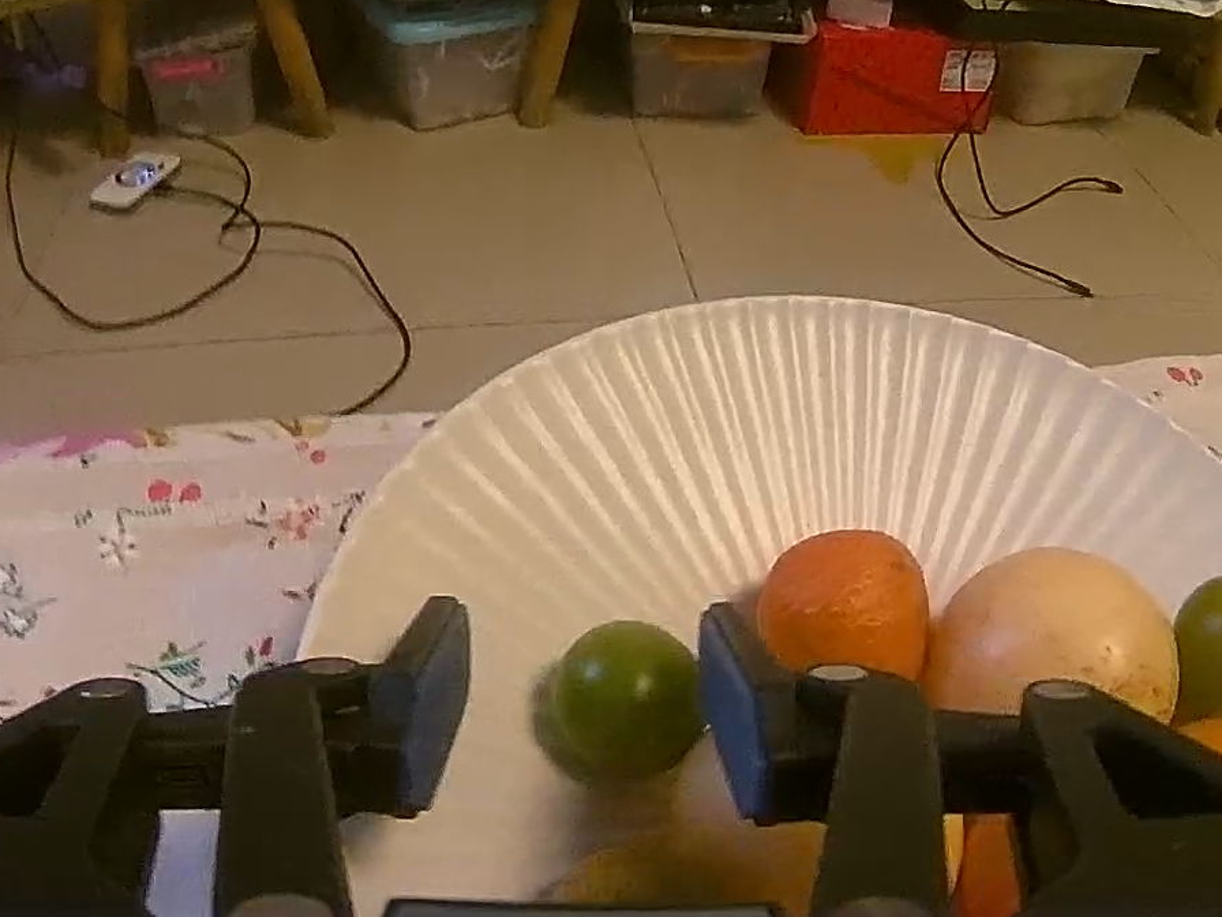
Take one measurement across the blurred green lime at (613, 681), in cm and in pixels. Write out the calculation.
Physical size ~ 2.9 cm
Opposite edges: (607, 622), (625, 784)
Size in pixels = sqrt((625 - 607)**2 + (784 - 622)**2) = 163 px
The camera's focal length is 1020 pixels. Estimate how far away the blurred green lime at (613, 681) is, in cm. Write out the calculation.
Depth = focal length * physical size / size in pixels = 1020 * 2.9 / 163 = 18.1 cm
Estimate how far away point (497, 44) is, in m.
0.97
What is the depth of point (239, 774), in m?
0.08
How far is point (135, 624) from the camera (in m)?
0.21
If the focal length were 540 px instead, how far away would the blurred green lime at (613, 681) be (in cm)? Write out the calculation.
Depth = focal length * physical size / size in pixels = 540 * 2.9 / 163 = 9.6 cm
